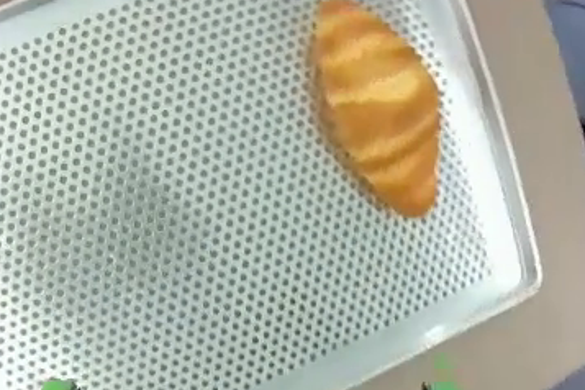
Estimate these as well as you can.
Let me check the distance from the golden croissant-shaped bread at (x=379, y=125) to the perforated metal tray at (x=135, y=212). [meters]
Somewhere around 0.155m.

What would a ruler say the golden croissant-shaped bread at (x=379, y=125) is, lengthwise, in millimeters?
Around 133mm, longest side.

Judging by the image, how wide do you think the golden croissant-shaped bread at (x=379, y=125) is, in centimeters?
Somewhere near 7.0cm.

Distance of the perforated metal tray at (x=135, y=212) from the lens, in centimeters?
Around 35.6cm.

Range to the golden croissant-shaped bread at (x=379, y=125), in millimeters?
I'd say 337mm.

